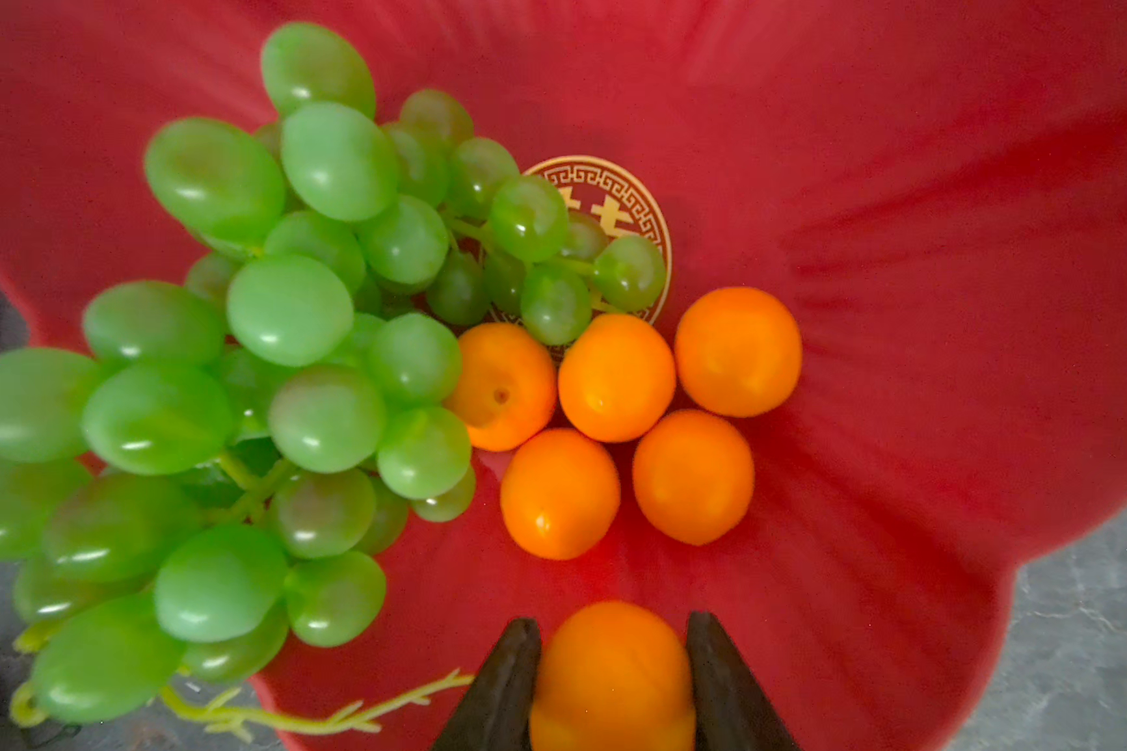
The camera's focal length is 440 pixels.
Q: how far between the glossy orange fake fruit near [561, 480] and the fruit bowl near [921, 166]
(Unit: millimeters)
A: 112
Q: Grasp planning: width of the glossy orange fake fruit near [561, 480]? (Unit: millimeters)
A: 31
